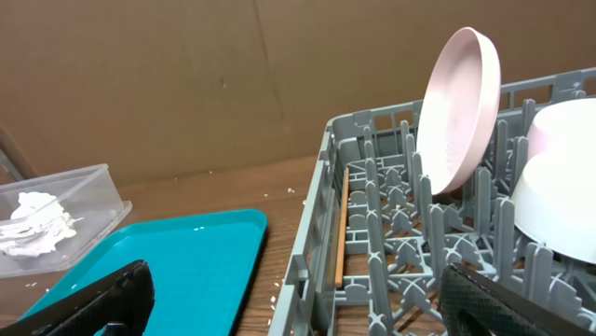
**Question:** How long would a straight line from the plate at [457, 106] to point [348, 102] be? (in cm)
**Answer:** 24.7 centimetres

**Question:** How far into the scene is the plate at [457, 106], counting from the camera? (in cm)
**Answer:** 36.3 centimetres

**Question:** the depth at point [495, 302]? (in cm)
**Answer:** 6.9 centimetres

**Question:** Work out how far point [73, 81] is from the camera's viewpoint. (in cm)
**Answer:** 67.5 centimetres

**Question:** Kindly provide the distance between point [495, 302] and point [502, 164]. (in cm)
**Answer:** 37.8 centimetres

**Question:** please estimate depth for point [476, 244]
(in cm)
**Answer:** 30.7 centimetres

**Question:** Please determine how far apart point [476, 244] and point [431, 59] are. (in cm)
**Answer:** 35.0 centimetres

